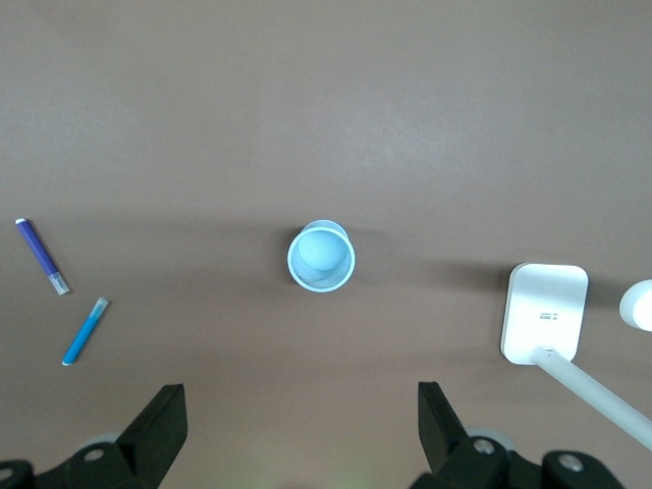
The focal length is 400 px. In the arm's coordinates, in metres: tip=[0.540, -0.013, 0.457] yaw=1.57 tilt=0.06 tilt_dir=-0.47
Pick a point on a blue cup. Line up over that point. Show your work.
Blue cup: at (320, 254)
Spot straight below the gripper: (325, 237)
Gap right in the picture ~ -0.009 m
Gap up in the picture ~ -0.026 m
Picture right, in the arm's axes = (cos(yaw), sin(yaw)) = (cos(1.57), sin(1.57)) = (0.001, 1.000)
Picture up, in the arm's axes = (-sin(yaw), cos(yaw)) = (-1.000, 0.001)
Move = gap right * picture right + gap up * picture up = -0.009 * (0.001, 1.000) + (-0.026) * (-1.000, 0.001) = (0.026, -0.009) m
Target = tip + move = (0.540, -0.013) + (0.026, -0.009) = (0.566, -0.022) m
Length of the move = sqrt(0.026**2 + (-0.009)**2) = 0.028 m
Lined up to begin with (within 0.02 m)? 0.028 >= 0.02, so no
